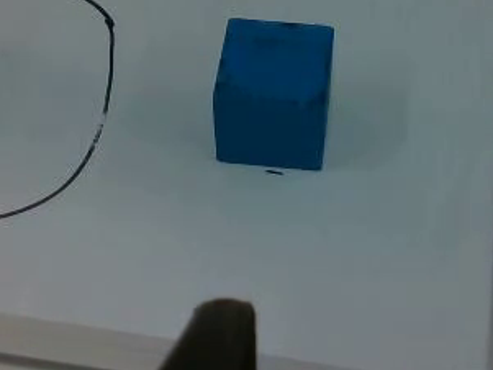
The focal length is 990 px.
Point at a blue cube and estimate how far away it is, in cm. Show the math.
Position in the image: (272, 90)
Edges: (265, 166), (277, 21)
Apparent size = sqrt((277 - 265)^2 + (166 - 21)^2) = 145 px
True size ≈ 6.8 cm
Depth = focal length * true size / apparent size = 990 * 6.8 / 145 = 46.4 cm
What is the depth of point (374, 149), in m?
0.475
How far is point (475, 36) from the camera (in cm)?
52.3
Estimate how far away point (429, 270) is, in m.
0.432
